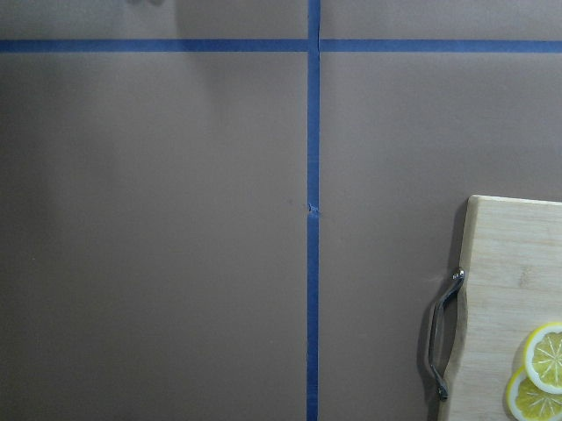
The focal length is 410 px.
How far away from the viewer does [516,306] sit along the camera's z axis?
35.4 cm

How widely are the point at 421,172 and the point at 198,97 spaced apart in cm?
20.1

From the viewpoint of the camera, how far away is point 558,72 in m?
0.342

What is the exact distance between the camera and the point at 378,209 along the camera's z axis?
0.355 metres

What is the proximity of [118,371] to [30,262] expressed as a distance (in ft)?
0.412

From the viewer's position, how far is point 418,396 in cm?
37.4

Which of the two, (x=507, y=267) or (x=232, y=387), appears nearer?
(x=507, y=267)

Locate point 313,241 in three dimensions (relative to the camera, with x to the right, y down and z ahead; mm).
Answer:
(28, 25, 359)

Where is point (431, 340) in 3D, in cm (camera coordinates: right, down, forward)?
(13.5, 11.5, 36.8)

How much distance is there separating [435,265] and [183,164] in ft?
0.781

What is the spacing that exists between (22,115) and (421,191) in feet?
1.143

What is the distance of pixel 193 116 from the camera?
347 millimetres

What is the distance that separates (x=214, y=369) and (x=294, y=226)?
0.492 ft

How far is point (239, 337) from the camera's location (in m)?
0.368

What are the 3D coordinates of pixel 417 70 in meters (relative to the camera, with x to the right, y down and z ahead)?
(0.114, -0.119, 0.342)

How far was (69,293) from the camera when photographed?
14.32 inches

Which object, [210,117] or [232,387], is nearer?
[210,117]

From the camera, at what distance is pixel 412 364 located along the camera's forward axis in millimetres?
371

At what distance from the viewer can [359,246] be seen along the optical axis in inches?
14.13

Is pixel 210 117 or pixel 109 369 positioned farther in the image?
pixel 109 369

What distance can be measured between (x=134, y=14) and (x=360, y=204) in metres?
0.247
